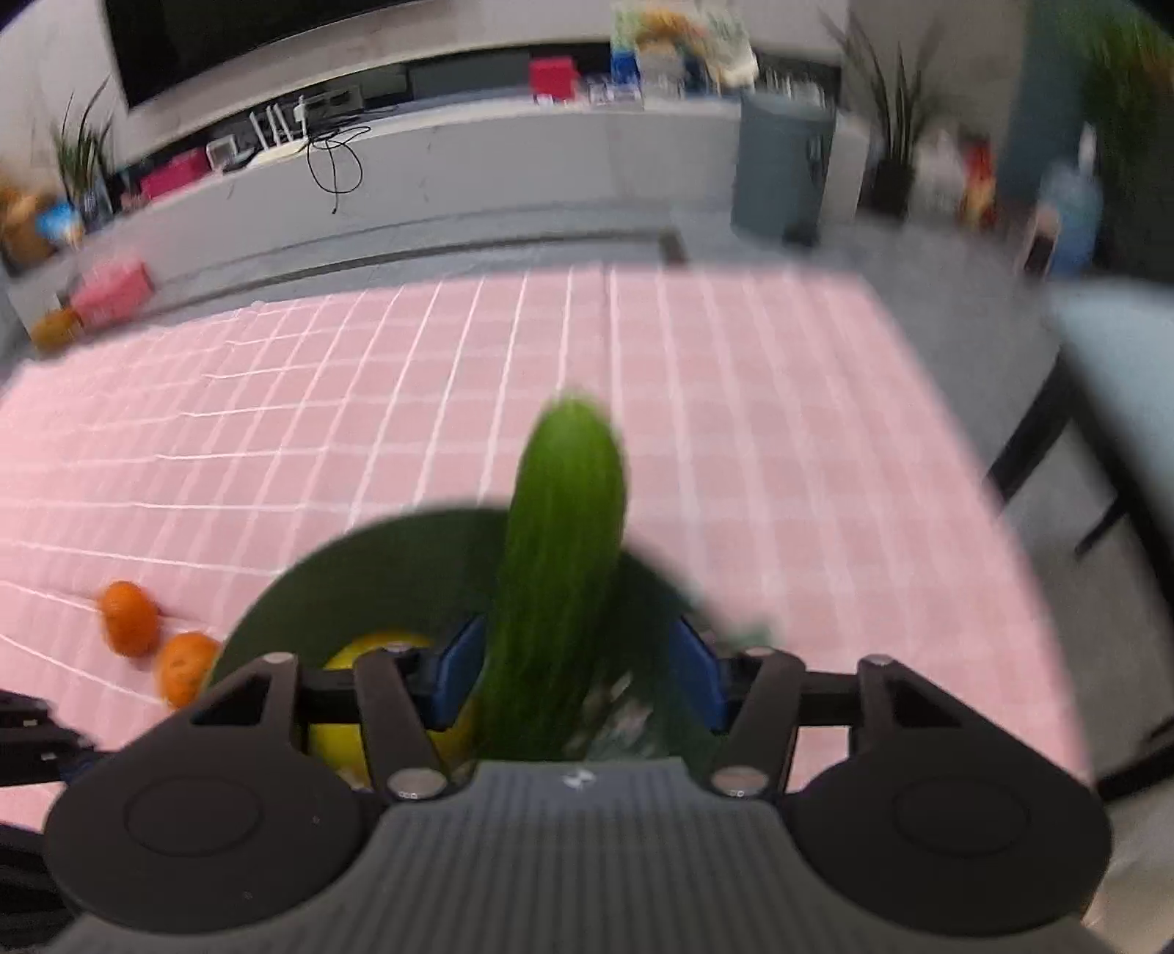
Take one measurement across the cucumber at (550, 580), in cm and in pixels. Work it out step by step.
Real size ≈ 3.1 cm
Opposite edges: (500, 572), (608, 589)
Apparent size = √((608 − 500)² + (589 − 572)²) = 109 px
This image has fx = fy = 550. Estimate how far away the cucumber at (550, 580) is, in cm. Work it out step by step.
Distance = focal length × real size / apparent size = 550 × 3.1 / 109 = 15.6 cm
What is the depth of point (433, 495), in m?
0.312
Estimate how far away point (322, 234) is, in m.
1.461
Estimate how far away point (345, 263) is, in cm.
137.4
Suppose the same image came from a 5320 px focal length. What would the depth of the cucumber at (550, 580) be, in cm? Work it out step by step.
Distance = focal length × real size / apparent size = 5320 × 3.1 / 109 = 151.3 cm
